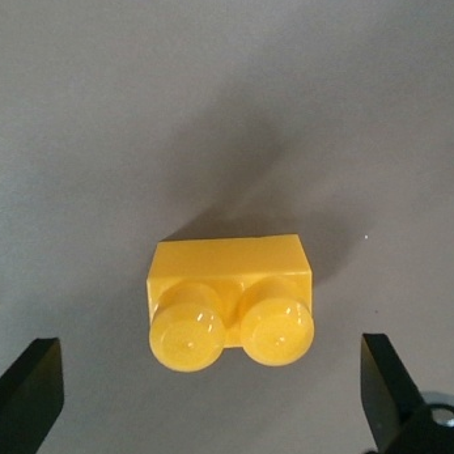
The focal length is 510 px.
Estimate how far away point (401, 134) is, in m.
0.219
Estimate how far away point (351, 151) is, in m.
0.219
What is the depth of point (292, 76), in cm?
21.1
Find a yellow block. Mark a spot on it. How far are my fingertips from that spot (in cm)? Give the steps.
Where the fingertips would meet: at (214, 346), depth ~ 16.4 cm
Yellow block: at (220, 293), depth ~ 19.2 cm
Ahead = object depth - fingertip depth = 19.2 - 16.4 = 2.8 cm
Right of the fingertips ~ 0.1 cm
Down from the fingertips ~ -1.0 cm
Distance = sqrt(ahead**2 + right**2 + down**2) = sqrt(2.8**2 + 0.1**2 + (-1.0)**2) = 3.0 cm
